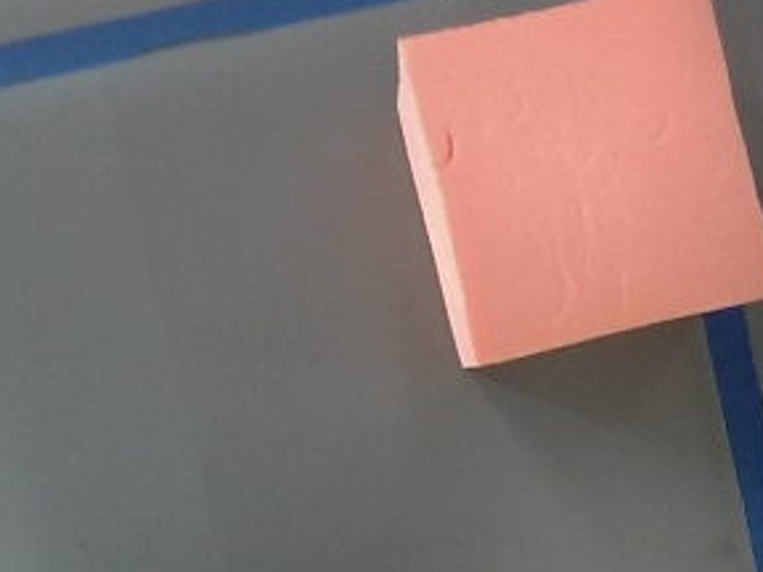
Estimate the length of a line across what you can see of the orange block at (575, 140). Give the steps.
Real size ≈ 6.0 cm
Endpoints: (545, 12), (620, 329)
Size in the image = √((620 - 545)² + (329 - 12)²) = 326 px
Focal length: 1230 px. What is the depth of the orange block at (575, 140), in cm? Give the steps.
Distance from the camera = focal length × real size / size in the image = 1230 × 6.0 / 326 = 22.6 cm
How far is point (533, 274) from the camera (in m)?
0.228
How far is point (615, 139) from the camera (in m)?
0.228
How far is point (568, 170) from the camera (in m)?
0.228
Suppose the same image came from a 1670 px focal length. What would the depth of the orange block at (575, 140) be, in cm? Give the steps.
Distance from the camera = focal length × real size / size in the image = 1670 × 6.0 / 326 = 30.7 cm
